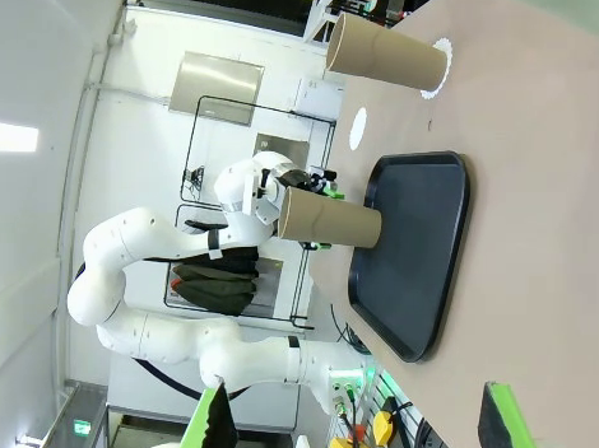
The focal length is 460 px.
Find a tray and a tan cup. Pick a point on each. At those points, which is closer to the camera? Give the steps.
Tray: pixel (400, 278), depth ≈ 64.7 cm
Tan cup: pixel (370, 50), depth ≈ 58.2 cm
Depths: 58.2 < 64.7
Closer to the camera: tan cup
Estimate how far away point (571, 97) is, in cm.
35.2
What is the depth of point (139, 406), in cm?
418.0
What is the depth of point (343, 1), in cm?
273.6
